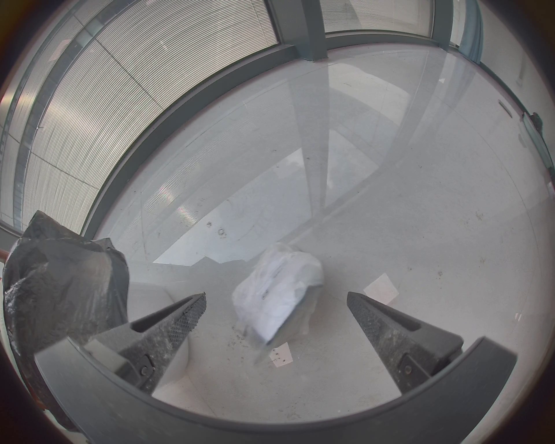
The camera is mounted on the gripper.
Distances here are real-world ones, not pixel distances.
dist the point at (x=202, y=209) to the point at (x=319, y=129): 25.4 cm
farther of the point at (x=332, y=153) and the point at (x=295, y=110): the point at (x=295, y=110)
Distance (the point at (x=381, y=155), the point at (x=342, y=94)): 19.2 cm
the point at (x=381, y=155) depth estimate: 19.6 cm
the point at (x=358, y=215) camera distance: 18.2 cm
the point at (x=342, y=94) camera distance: 25.7 cm
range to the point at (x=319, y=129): 23.9 cm
